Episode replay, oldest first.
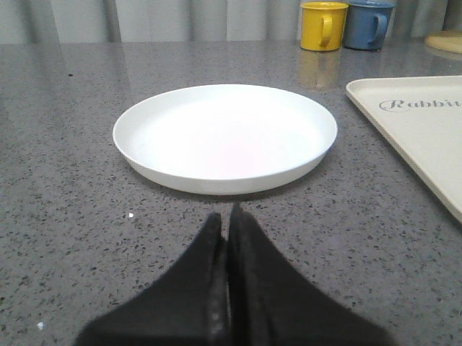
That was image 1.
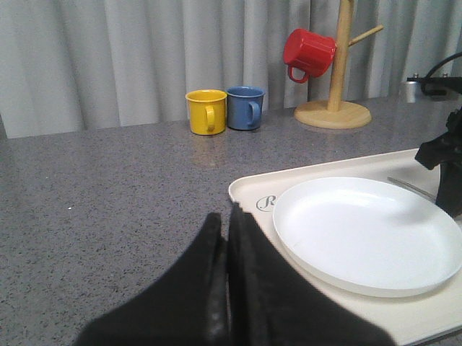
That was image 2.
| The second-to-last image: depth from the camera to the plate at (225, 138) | 31.0 centimetres. |
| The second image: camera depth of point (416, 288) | 29.0 centimetres. |
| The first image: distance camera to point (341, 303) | 16.9 centimetres. |
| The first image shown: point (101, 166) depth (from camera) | 26.9 centimetres. |
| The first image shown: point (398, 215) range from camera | 21.3 centimetres. |
